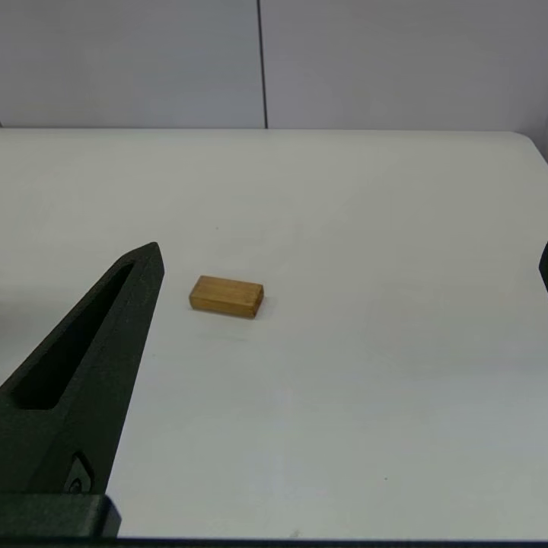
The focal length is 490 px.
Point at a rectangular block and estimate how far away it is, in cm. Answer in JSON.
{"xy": [224, 295], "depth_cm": 41.2}
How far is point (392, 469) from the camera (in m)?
0.303
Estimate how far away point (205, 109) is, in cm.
67.7
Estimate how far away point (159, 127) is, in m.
0.704
